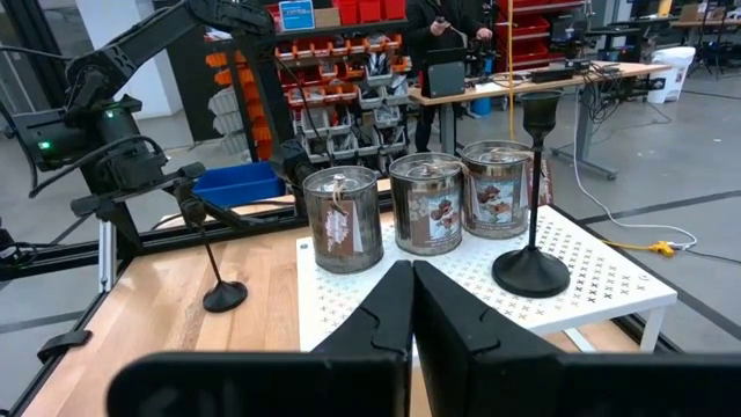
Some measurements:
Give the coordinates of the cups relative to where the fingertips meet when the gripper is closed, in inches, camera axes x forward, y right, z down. 10.6, 1.7, -1.0
